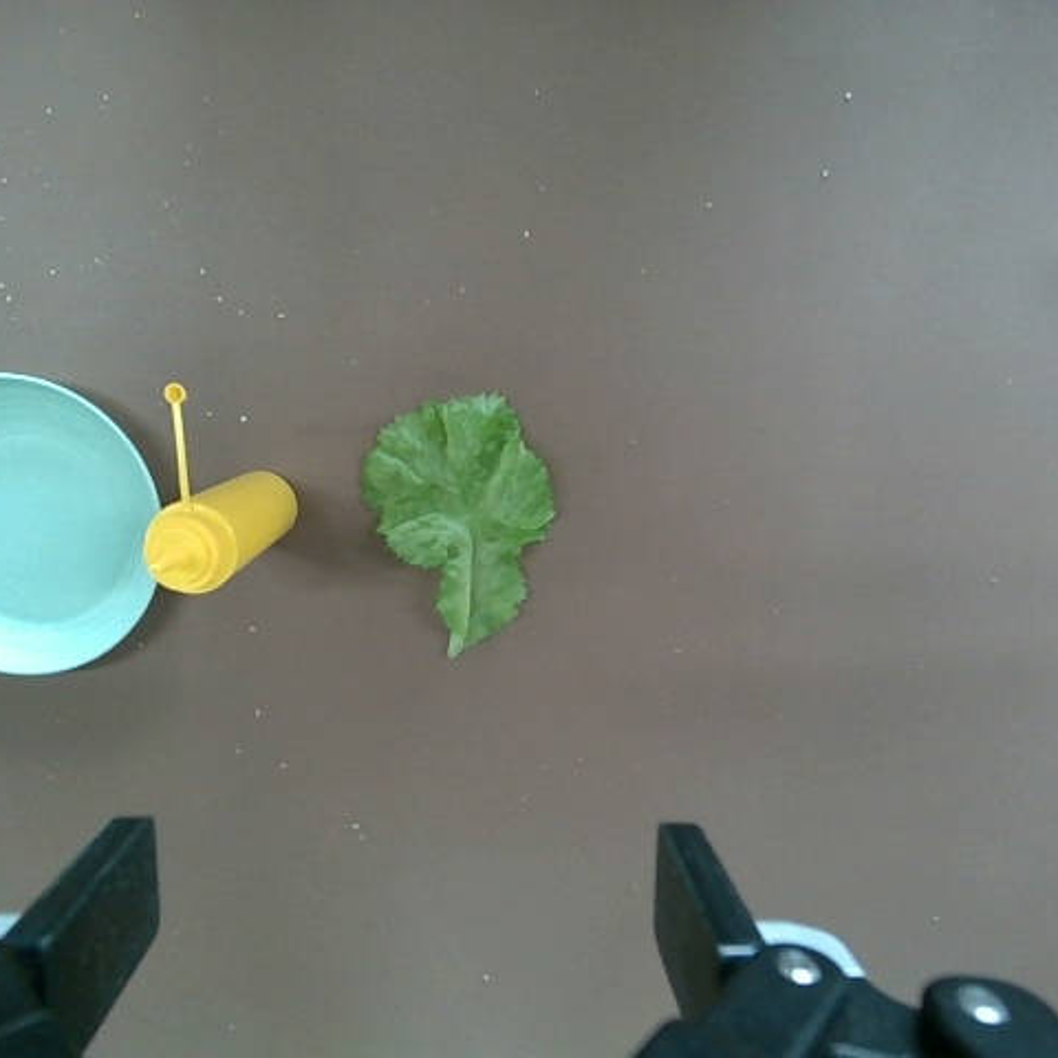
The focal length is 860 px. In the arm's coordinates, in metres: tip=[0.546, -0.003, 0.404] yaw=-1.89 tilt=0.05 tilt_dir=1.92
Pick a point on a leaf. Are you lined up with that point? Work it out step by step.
Leaf: pixel (457, 490)
Where the gripper would land: (473, 535)
Error right in the image ~ -0.009 m
Error up in the image ~ 0.028 m
Image right, in the arm's axes = (cos(yaw), sin(yaw)) = (cos(-1.89), sin(-1.89)) = (-0.314, -0.949)
Image up, in the arm's axes = (-sin(yaw), cos(yaw)) = (0.949, -0.314)
Move = error right * image right + error up * image up = -0.009 * (-0.314, -0.949) + 0.028 * (0.949, -0.314) = (0.029, 0.000) m
Target = tip + move = (0.546, -0.003) + (0.029, 0.000) = (0.575, -0.003) m
Length of the move = sqrt(0.029**2 + 0.000**2) = 0.029 m
Lined up (within 0.02 m)? 0.029 >= 0.02, so no
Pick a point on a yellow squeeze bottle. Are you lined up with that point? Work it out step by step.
Yellow squeeze bottle: pixel (208, 534)
Where the gripper would land: (473, 535)
Error right in the image ~ -0.125 m
Error up in the image ~ 0.022 m
Image right, in the arm's axes = (cos(yaw), sin(yaw)) = (cos(-1.89), sin(-1.89)) = (-0.314, -0.949)
Image up, in the arm's axes = (-sin(yaw), cos(yaw)) = (0.949, -0.314)
Move = error right * image right + error up * image up = -0.125 * (-0.314, -0.949) + 0.022 * (0.949, -0.314) = (0.060, 0.112) m
Target = tip + move = (0.546, -0.003) + (0.060, 0.112) = (0.606, 0.109) m
Length of the move = sqrt(0.060**2 + 0.112**2) = 0.127 m
Lined up (within 0.02 m)? 0.127 >= 0.02, so no
